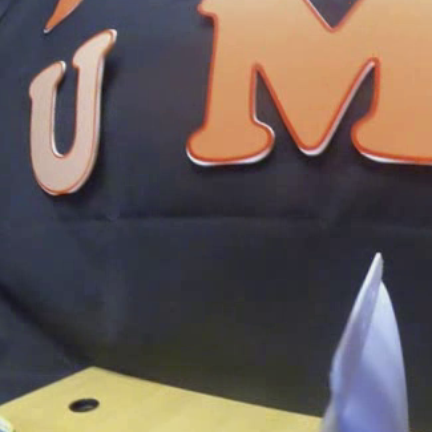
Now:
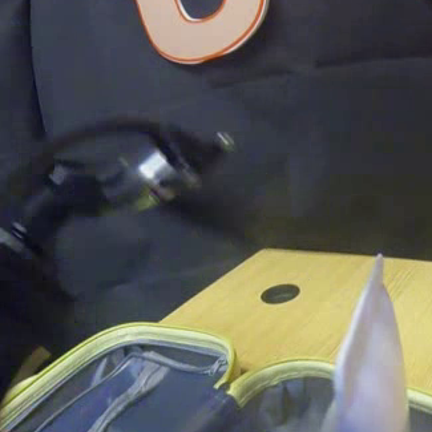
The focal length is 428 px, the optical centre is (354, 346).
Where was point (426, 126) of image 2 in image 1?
[188, 278]
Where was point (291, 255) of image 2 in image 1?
[107, 375]
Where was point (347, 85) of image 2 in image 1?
[139, 238]
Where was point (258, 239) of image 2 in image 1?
[91, 357]
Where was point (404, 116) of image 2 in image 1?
[174, 268]
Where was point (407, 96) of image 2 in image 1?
[176, 251]
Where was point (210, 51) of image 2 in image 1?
[61, 186]
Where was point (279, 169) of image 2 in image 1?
[97, 300]
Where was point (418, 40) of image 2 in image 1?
[185, 201]
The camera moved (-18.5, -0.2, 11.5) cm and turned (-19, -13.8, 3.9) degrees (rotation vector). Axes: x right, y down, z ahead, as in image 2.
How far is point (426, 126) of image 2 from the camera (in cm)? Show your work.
Same point in image 1: (188, 278)
Lens distortion: too large to triangulate
Depth by eye ≈ 40.3 cm
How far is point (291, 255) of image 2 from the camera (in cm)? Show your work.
Same point in image 1: (107, 375)
Lens distortion: too large to triangulate
Depth by eye ≈ 66.7 cm
